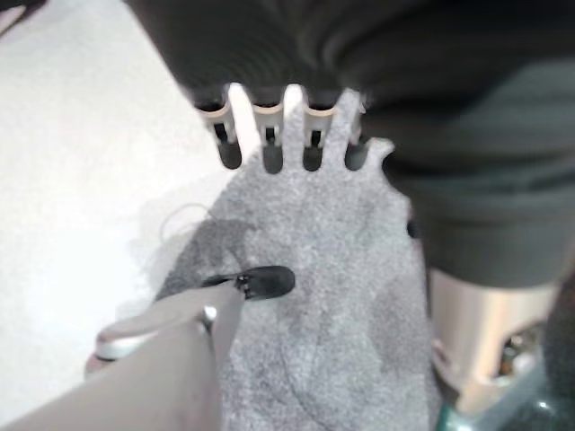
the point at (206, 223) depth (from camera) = 24.3 inches.
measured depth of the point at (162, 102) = 25.1 inches.
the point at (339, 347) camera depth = 24.6 inches.
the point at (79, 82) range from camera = 24.6 inches.
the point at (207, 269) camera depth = 23.9 inches.
